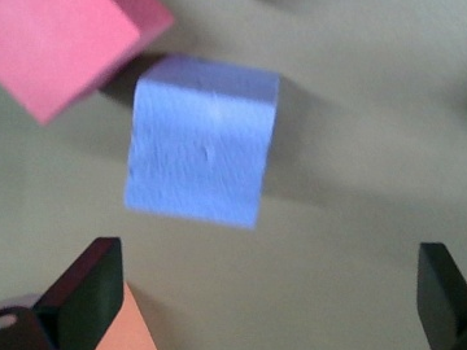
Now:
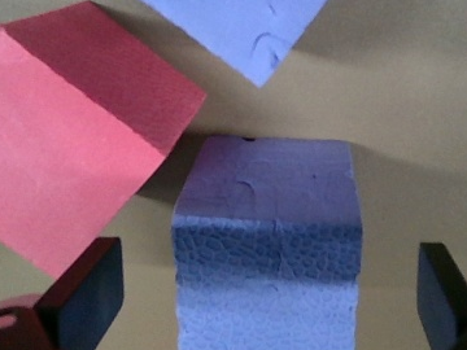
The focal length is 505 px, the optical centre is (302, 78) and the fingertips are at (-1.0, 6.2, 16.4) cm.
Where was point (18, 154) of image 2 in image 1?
[33, 18]
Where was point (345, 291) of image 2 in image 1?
[256, 157]
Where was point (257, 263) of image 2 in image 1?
[195, 128]
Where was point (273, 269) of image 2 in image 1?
[206, 133]
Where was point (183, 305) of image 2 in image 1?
[134, 155]
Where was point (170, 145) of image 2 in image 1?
[145, 31]
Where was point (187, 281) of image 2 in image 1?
[140, 137]
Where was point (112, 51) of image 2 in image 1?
out of view
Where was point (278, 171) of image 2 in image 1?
[220, 76]
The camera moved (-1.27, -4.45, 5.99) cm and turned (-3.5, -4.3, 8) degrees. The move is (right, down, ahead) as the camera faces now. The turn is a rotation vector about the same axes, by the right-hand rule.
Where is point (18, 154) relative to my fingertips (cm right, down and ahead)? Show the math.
Match in image 1: (33, 18)
Lens distortion: small
With the camera's turn undone = (33, 18) rotated by (3.5, 4.3, -8) degrees = (71, 24)
Disparity in y = 24 - 154 = -130 px
Pixels from centre = 24 - 78 = -54 px
Depth = (focal length * move down - pixels from centre * move ahead) / disparity = (505 * (-4.45) - (-54) * 5.99) / (-130) = (-2247.25 - (-323.46)) / (-130) = -1923.79 / (-130) = 14.8 cm
Right of the camera = (x - centre x) * depth / focal length = (18 - 302) * 14.8 / 505 = -8.3 cm
Down from the camera = (y - centre y) * depth / focal length = (154 - 78) * 14.8 / 505 = 2.2 cm
From the fingertips = (right, down, depth) - fingertips = (-8.3, 2.2, 14.8) - (-1.0, 6.2, 16.4) = (-7.3, -4.0, -1.6) cm
If I closed now, would that point be between the fingertips? no
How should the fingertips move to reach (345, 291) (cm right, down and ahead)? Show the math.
Match in image 1: (256, 157)
Lens distortion: small
With the camera's turn undone = (256, 157) rotated by (3.5, 4.3, -8) degrees = (303, 128)
Disparity in y = 128 - 291 = -163 px
Pixels from centre = 128 - 78 = 50 px
Depth = (focal length * move down - pixels from centre * move ahead) / disparity = (505 * (-4.45) - 50 * 5.99) / (-163) = (-2247.25 - 299.5) / (-163) = -2546.75 / (-163) = 15.6 cm
Right of the camera = (x - centre x) * depth / focal length = (345 - 302) * 15.6 / 505 = 1.3 cm
Down from the camera = (y - centre y) * depth / focal length = (291 - 78) * 15.6 / 505 = 6.6 cm
From the fingertips = (right, down, depth) - fingertips = (1.3, 6.6, 15.6) - (-1.0, 6.2, 16.4) = (2.3, 0.4, -0.8) cm
If I closed now, would that point be between the fingertips? maybe
